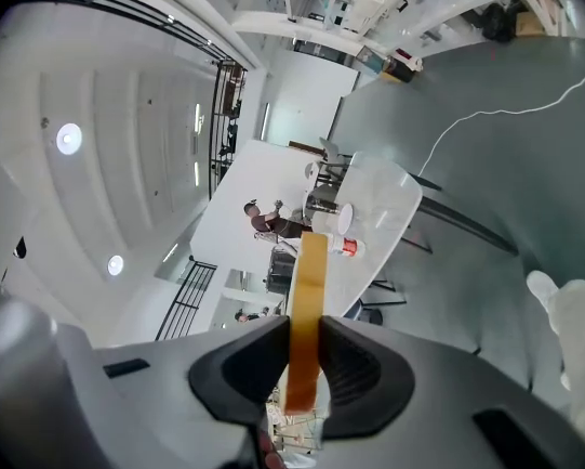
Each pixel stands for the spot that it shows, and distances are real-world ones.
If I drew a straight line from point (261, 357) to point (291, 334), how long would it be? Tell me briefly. Roughly 0.03 m in a straight line.
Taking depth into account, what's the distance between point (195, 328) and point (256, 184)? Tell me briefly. It comes to 4.14 m.
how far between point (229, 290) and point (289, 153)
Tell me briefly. Close to 4.13 m.
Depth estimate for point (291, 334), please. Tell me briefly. Somewhere near 0.10 m.
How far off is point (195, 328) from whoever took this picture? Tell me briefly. That's 3.79 m.
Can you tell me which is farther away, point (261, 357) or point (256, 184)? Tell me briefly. Point (256, 184) is further.
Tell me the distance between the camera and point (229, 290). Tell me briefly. 4.69 m, roughly.
